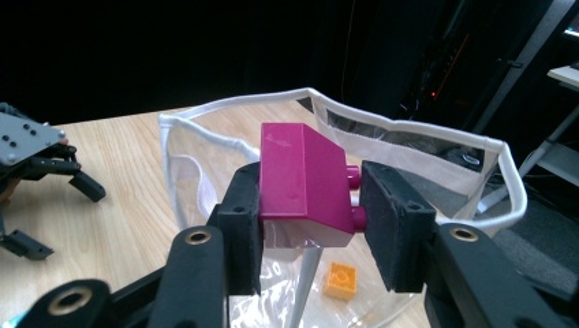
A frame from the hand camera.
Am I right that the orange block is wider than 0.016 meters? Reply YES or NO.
YES.
